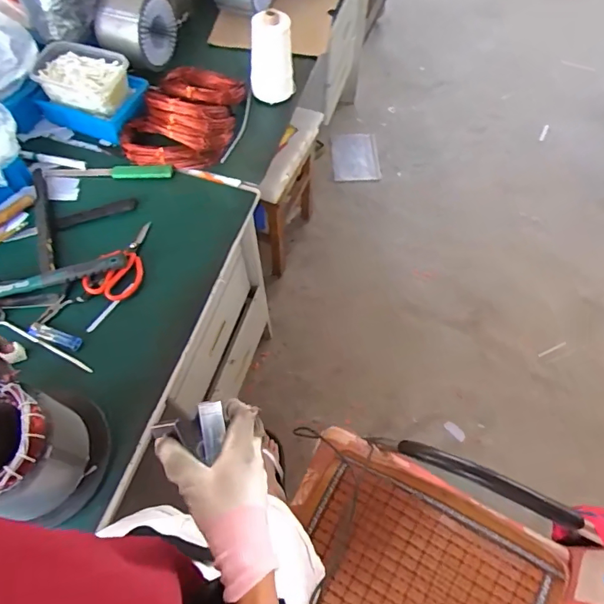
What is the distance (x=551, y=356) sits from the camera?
4.905 ft

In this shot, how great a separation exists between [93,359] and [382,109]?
155.9 centimetres

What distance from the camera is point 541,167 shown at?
5.950 feet

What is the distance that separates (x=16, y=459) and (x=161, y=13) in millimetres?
865

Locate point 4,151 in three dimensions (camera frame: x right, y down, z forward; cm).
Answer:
(-52.0, -26.4, 82.1)

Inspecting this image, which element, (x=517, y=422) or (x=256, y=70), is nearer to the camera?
(x=256, y=70)

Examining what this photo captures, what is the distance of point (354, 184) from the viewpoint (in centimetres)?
177.1

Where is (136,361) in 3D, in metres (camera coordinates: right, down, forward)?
(-0.258, 0.093, 0.732)

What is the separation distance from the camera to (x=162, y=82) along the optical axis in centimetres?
95.7

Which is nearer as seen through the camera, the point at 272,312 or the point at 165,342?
the point at 165,342

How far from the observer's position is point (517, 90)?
1988mm

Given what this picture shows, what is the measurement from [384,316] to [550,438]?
0.62m

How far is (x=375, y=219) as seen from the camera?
67.31 inches

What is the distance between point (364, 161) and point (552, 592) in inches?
57.61

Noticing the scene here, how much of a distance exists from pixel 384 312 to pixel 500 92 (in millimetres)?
1128

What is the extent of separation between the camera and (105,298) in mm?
784

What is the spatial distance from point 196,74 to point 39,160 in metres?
0.35

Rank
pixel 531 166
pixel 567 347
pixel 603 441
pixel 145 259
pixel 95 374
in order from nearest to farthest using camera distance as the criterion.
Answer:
pixel 95 374 → pixel 145 259 → pixel 603 441 → pixel 567 347 → pixel 531 166

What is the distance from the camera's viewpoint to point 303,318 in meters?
1.54

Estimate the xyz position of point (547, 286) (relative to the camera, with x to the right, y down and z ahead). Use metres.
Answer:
(0.836, -0.053, 1.599)

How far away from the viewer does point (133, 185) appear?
893mm

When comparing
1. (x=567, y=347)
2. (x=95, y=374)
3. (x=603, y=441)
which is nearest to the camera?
(x=95, y=374)
